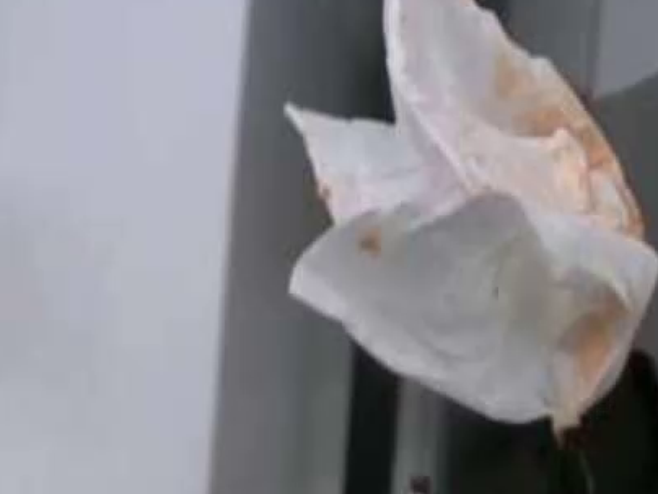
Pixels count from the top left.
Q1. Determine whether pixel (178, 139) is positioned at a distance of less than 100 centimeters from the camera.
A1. Yes.

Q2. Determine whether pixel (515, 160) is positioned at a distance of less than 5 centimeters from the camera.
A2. No.

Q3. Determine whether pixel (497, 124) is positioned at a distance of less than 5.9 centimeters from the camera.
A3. No.

